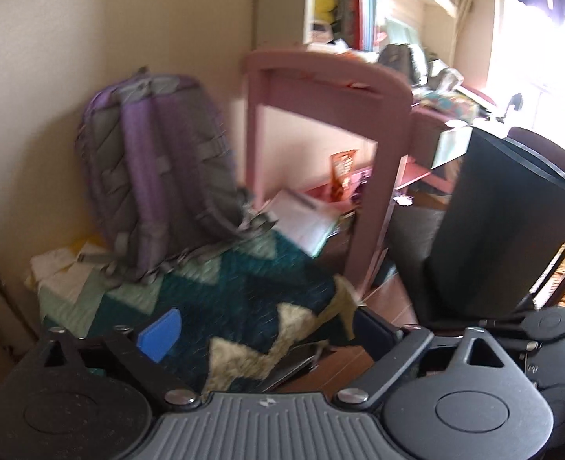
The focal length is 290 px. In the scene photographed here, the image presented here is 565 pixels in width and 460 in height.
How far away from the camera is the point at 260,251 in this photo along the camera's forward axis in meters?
0.666

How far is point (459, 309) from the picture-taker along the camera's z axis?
17.57 inches

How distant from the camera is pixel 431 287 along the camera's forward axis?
1.700ft

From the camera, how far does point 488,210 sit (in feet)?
1.196

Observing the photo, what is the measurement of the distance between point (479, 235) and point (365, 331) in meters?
0.386

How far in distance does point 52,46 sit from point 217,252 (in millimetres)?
620

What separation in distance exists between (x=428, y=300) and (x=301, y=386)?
0.480 metres

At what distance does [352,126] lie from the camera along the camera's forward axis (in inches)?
22.72

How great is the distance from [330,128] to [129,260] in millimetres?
864

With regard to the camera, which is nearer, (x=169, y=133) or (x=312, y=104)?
(x=169, y=133)

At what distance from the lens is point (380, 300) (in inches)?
42.46

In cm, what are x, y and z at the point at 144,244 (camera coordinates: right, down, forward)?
(-27.4, 2.8, 54.2)

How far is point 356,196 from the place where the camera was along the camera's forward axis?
1.058 m

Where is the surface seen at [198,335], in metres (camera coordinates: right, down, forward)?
(-0.144, 0.182, 0.470)

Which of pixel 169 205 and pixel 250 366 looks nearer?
pixel 250 366

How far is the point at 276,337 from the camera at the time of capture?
50.3 centimetres

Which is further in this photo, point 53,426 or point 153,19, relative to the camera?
point 153,19

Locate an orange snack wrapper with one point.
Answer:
(343, 169)

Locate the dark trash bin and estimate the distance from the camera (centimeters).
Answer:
(506,228), 34.1 centimeters
